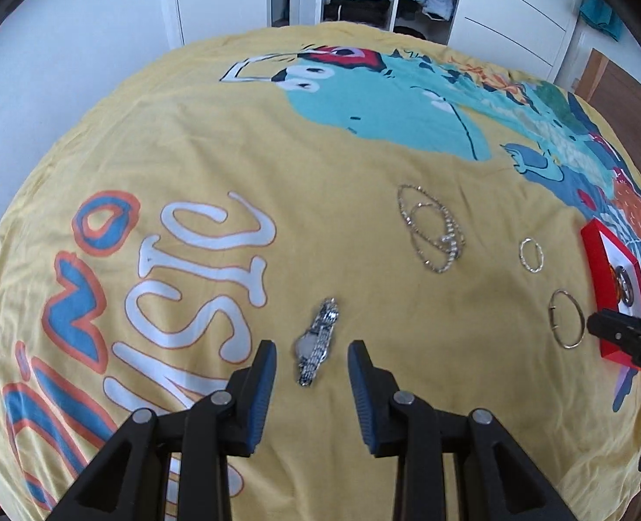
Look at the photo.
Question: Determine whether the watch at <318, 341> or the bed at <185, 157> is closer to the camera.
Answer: the watch

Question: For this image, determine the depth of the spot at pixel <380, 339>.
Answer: roughly 183 mm

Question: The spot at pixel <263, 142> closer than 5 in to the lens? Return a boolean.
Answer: false

